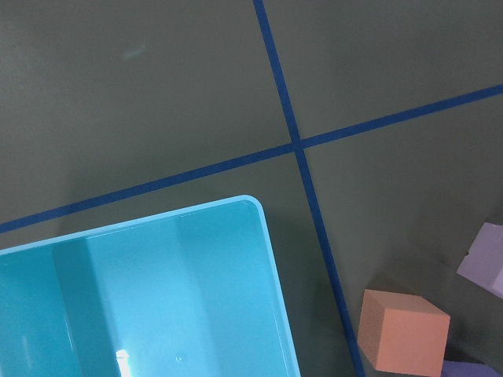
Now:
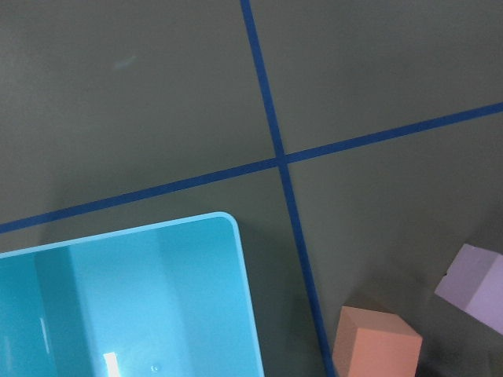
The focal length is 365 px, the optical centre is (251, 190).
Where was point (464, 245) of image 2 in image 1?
[485, 224]
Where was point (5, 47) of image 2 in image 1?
[14, 40]
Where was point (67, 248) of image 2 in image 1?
[86, 238]
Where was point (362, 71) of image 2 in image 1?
[377, 51]
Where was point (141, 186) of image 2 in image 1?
[157, 176]
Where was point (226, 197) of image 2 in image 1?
[244, 184]
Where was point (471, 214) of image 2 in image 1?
[491, 192]
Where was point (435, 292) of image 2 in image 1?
[458, 272]
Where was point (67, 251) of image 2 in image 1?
[85, 242]
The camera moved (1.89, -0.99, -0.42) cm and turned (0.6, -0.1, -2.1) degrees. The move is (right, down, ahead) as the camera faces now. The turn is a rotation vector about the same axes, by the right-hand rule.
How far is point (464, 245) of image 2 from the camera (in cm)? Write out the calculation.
Same point in image 1: (485, 224)
Lens distortion: small
Corrected for the turn = (485, 224) rotated by (-0.6, 0.1, 2.1) degrees = (485, 236)
Disparity in x = 485 - 464 = 21 px
Pixels from centre = 485 - 251 = 234 px
Depth = (focal length * move right - pixels from centre * move ahead) / disparity = (365 * 1.89 - 234 * (-0.42)) / 21 = (689.85 - (-98.28)) / 21 = 788.13 / 21 = 37.5 cm
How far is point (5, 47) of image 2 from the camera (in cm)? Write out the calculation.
Same point in image 1: (14, 40)
Lens distortion: small
Corrected for the turn = (14, 40) rotated by (-0.6, 0.1, 2.1) degrees = (21, 36)
Disparity in x = 21 - 5 = 16 px
Pixels from centre = 21 - 251 = -230 px
Depth = (focal length * move right - pixels from centre * move ahead) / disparity = (365 * 1.89 - (-230) * (-0.42)) / 16 = (689.85 - 96.6) / 16 = 593.25 / 16 = 37.1 cm
